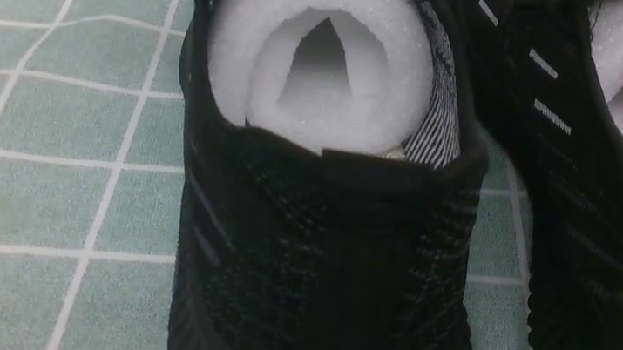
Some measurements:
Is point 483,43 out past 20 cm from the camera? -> yes
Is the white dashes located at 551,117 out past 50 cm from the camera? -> no
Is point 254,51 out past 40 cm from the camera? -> no
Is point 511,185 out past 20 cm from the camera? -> yes
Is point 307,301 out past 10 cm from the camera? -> yes
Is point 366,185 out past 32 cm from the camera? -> no
